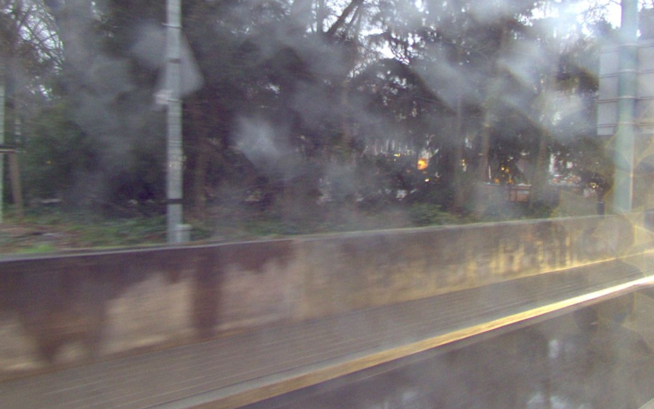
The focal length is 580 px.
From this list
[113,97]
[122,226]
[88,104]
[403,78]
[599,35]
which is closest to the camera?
[122,226]

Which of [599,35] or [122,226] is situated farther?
[599,35]

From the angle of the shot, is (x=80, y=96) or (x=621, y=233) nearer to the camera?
(x=80, y=96)

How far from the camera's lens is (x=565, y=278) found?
339 inches

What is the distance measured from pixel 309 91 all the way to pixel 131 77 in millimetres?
2817

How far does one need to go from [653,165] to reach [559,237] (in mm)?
9596

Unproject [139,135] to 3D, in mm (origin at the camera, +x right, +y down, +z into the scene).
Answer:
(-2409, -849, 7330)

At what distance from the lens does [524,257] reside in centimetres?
847

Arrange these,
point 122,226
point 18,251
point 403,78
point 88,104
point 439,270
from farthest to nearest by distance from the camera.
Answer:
point 403,78
point 88,104
point 122,226
point 439,270
point 18,251

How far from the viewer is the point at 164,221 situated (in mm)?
8881

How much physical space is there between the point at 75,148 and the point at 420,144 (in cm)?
1081

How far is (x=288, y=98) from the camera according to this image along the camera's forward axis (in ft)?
30.4

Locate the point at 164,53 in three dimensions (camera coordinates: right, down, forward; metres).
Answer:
(-2.43, -2.18, 8.51)

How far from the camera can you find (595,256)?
404 inches

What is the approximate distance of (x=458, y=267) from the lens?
7.33 metres

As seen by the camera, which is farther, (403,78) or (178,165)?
(403,78)

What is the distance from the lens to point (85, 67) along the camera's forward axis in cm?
927

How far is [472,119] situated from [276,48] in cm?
1258

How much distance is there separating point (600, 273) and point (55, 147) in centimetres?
999

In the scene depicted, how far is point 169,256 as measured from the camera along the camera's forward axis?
775 cm

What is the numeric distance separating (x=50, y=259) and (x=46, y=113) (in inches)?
262

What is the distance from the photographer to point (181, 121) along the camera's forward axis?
8.24 m

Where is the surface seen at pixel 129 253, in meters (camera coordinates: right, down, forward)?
(-2.35, 0.56, 6.82)
